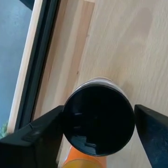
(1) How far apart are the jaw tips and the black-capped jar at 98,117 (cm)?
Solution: 2.4
